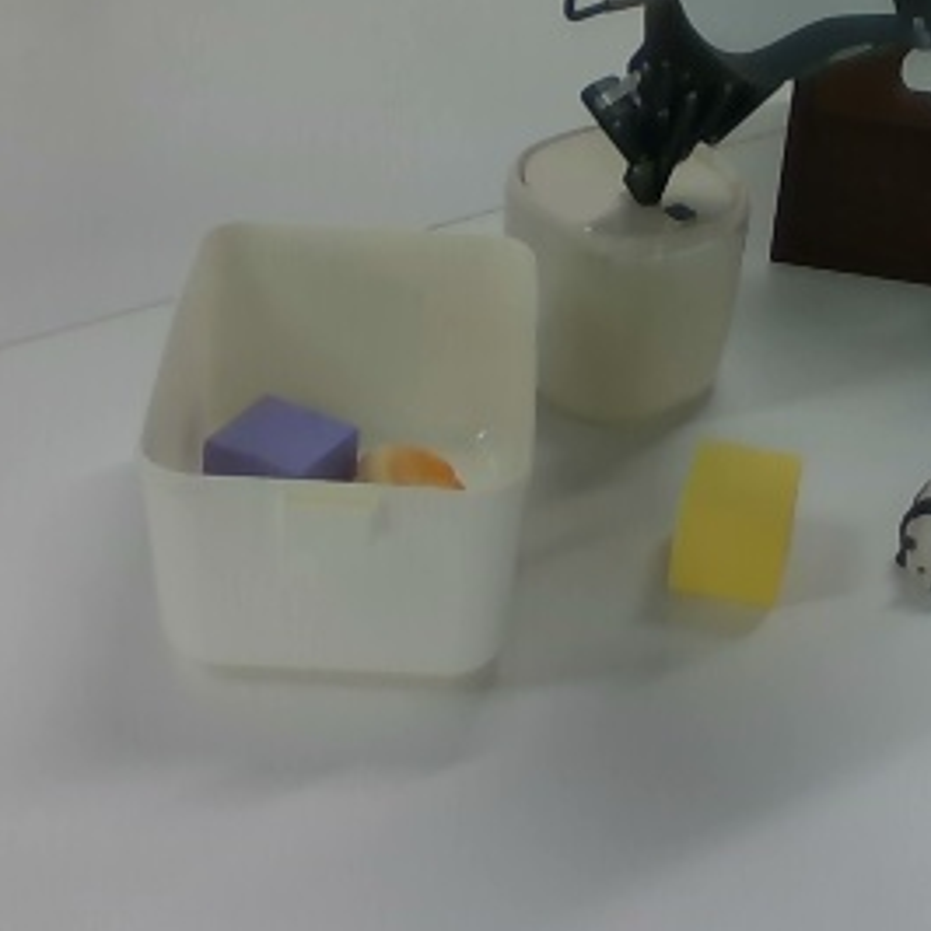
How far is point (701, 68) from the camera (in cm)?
110.6
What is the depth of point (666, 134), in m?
1.166
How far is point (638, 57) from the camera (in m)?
1.130
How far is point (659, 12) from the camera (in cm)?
110.4
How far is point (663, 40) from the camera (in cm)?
110.8
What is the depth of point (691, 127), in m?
1.181
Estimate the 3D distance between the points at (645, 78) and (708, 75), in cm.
3.6
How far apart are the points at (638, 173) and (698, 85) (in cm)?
7.6
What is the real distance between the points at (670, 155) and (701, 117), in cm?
3.3
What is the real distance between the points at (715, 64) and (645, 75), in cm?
4.2
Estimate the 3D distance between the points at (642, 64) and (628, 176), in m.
0.101
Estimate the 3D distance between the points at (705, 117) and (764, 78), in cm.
23.3
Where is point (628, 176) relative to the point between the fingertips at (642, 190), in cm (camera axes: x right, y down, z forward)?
-0.8, -0.7, -1.5
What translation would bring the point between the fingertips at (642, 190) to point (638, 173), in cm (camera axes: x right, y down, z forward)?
-0.2, -0.8, -2.8
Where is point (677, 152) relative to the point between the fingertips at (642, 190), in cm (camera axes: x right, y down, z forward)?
2.0, -1.9, -3.5
